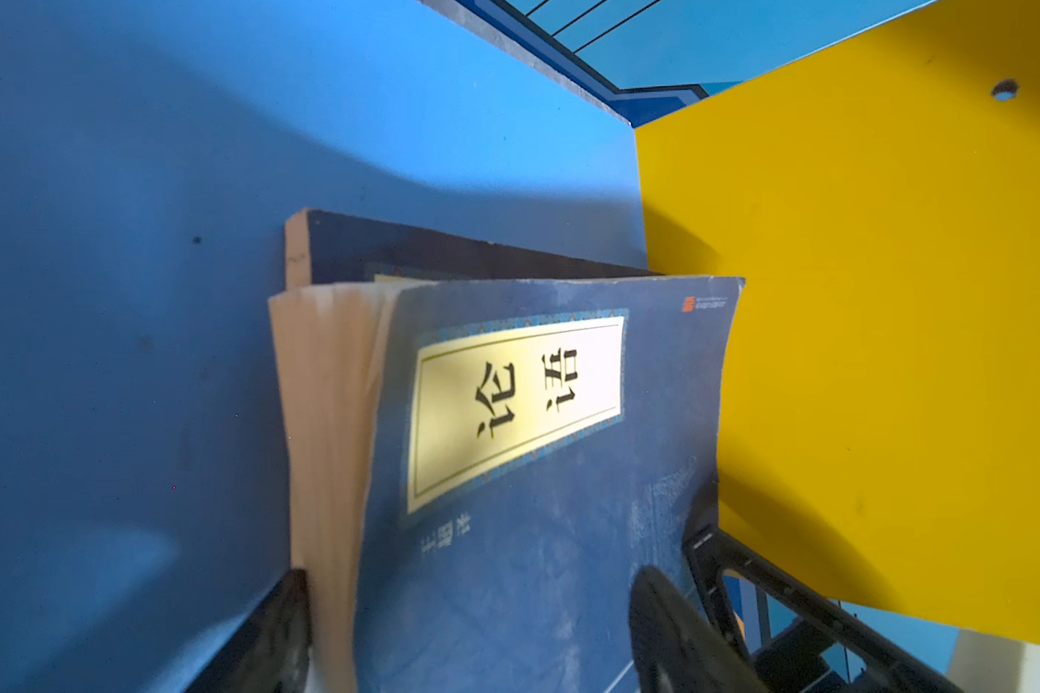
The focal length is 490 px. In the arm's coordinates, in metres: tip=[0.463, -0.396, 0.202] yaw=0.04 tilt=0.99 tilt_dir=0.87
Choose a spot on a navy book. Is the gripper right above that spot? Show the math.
Navy book: pixel (498, 479)
Spot straight below the gripper: (443, 591)
Offset right in the image ≈ 0.014 m
Offset up in the image ≈ 0.019 m
Image right, in the arm's axes = (cos(yaw), sin(yaw)) = (cos(0.04), sin(0.04)) = (0.999, 0.040)
Image up, in the arm's axes = (-sin(yaw), cos(yaw)) = (-0.040, 0.999)
Move = offset right × image right + offset up × image up = 0.014 × (0.999, 0.040) + 0.019 × (-0.040, 0.999) = (0.013, 0.020) m
Goal = tip + move = (0.463, -0.396) + (0.013, 0.020) = (0.476, -0.376) m
Distance to move = √(0.013² + 0.020²) = 0.024 m
Lined up (within 0.02 m)? 0.024 ≥ 0.02, so no
